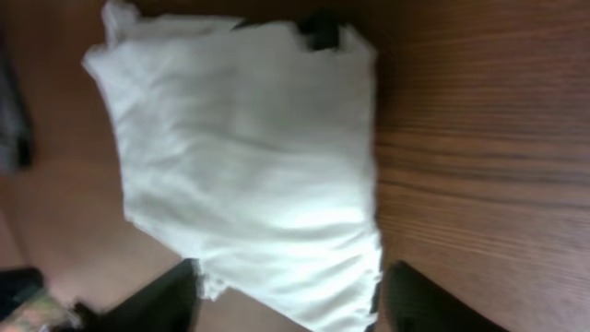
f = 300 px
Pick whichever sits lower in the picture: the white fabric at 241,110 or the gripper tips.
The gripper tips.

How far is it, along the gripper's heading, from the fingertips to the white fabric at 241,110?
About 0.072 m.

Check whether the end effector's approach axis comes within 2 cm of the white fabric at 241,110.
Nope.

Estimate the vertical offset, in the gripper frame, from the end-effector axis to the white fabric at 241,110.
Up: 0.035 m.

